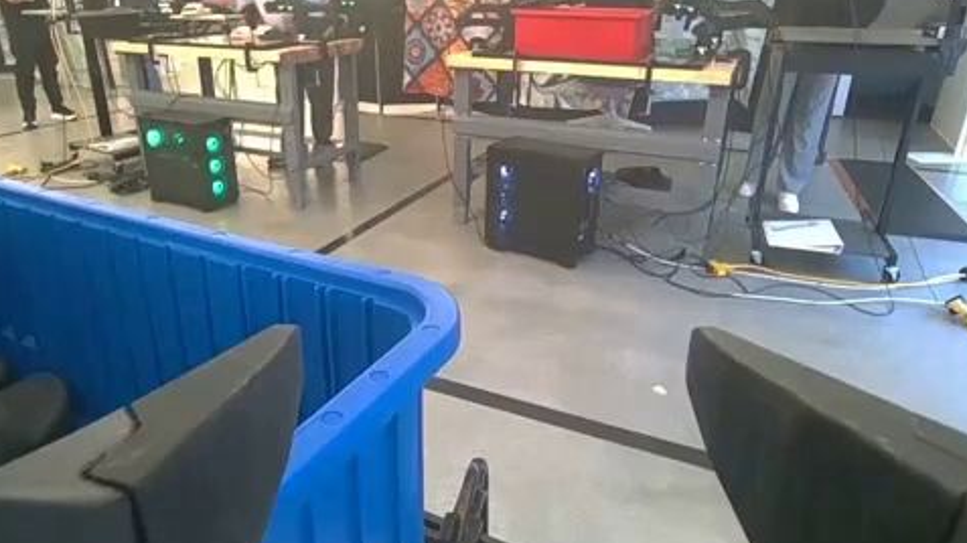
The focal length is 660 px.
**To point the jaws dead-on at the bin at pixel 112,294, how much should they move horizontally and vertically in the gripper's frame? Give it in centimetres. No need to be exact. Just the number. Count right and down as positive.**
[-25, 14]

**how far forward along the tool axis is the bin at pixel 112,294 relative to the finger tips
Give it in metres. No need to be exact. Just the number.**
0.33

